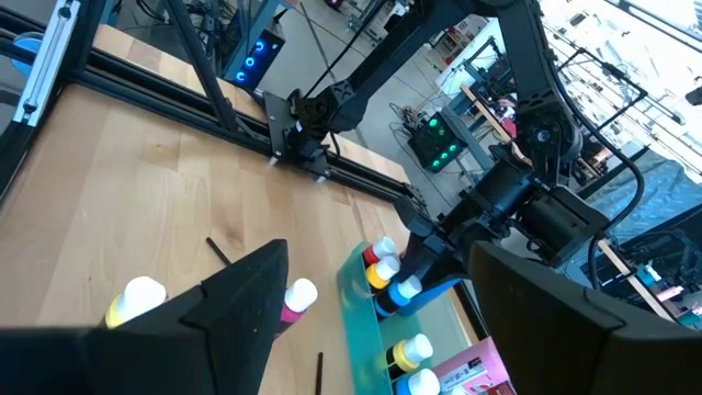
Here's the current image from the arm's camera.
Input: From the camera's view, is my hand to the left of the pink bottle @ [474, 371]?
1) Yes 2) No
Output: 1
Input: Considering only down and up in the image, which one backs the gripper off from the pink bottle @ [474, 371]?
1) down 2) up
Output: 2
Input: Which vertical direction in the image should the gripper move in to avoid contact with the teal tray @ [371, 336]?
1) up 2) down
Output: 1
